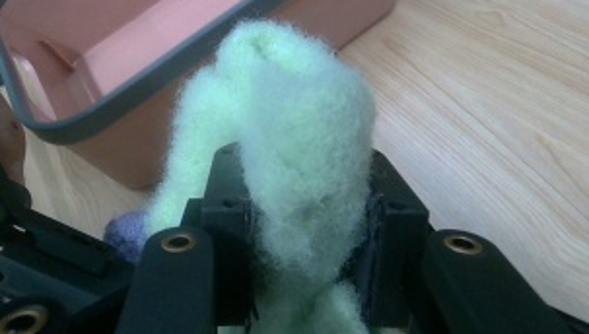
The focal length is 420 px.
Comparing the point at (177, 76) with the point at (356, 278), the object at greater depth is the point at (177, 76).
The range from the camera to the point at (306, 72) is 8.2cm.
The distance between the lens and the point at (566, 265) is 21.0cm.
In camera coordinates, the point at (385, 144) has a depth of 26.1cm.
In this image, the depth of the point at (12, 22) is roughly 30.2cm.
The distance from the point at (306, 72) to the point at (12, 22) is 32.5cm.
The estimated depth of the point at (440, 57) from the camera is 28.4cm.
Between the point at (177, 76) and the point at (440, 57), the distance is 17.1cm.
